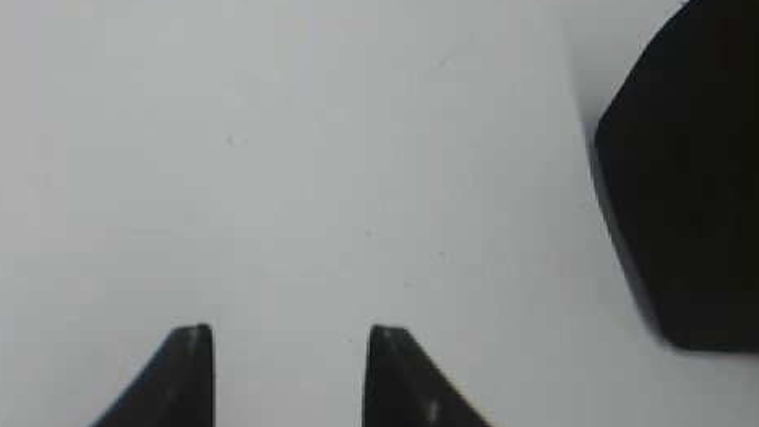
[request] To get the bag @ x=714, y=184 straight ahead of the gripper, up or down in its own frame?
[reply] down
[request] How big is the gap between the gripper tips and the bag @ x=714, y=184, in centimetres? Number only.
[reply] 31
